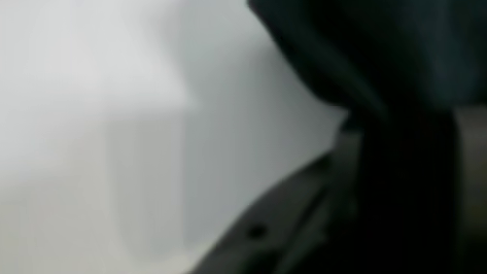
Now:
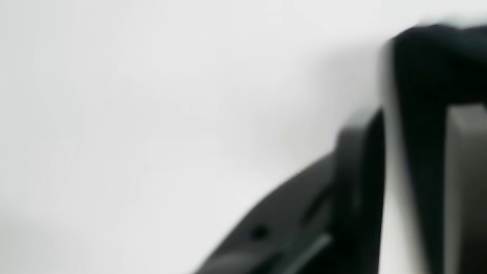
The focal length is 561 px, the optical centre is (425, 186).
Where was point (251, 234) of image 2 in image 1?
on the gripper
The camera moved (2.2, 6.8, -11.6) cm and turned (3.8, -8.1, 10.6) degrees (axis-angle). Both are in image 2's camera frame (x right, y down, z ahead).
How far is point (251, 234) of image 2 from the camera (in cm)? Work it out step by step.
Match in image 1: it moves with the camera, so can't triangulate
Estimated depth: about 9.1 cm
